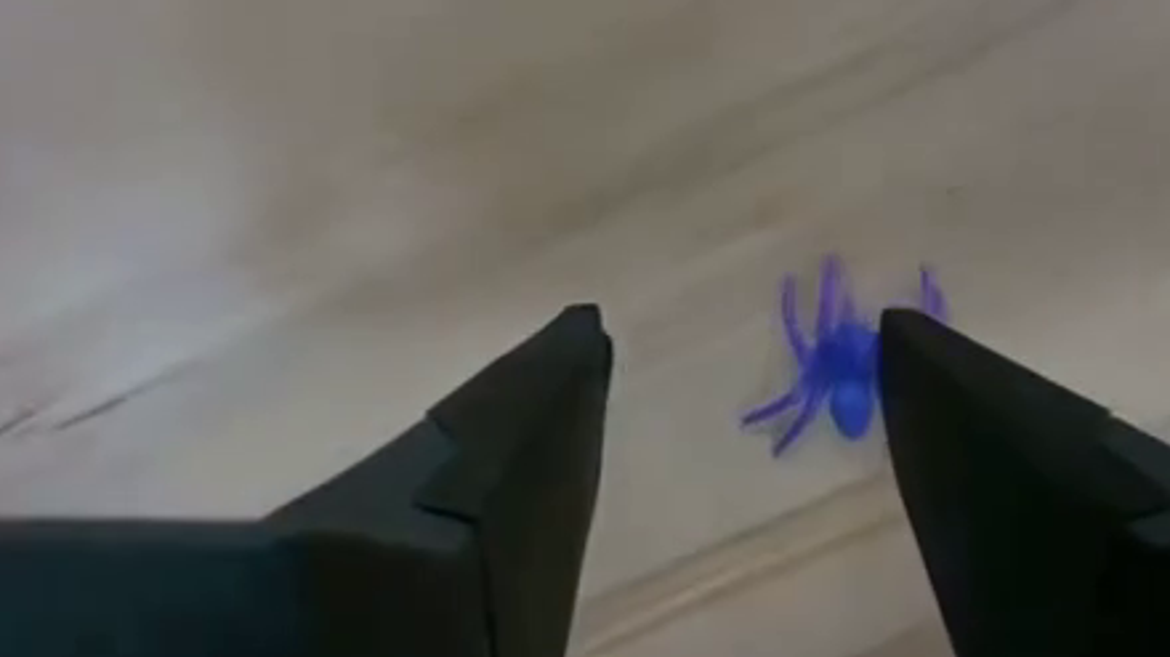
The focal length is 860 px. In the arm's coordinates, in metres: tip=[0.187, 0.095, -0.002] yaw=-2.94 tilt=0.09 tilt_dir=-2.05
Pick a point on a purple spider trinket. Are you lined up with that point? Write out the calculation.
Purple spider trinket: at (838, 355)
Going straight down, the gripper lands at: (742, 315)
Gap right in the image ≈ 0.015 m
Gap up in the image ≈ -0.006 m
Image right, in the arm's axes = (cos(yaw), sin(yaw)) = (cos(-2.94), sin(-2.94)) = (-0.980, -0.200)
Image up, in the arm's axes = (-sin(yaw), cos(yaw)) = (0.200, -0.980)
Move = gap right × image right + gap up × image up = 0.015 × (-0.980, -0.200) + (-0.006) × (0.200, -0.980) = (-0.016, 0.003) m
Target = tip + move = (0.187, 0.095) + (-0.016, 0.003) = (0.171, 0.098) m
Length of the move = √((-0.016)² + 0.003²) = 0.016 m
Lined up (within 0.02 m)? 0.016 < 0.02, so yes
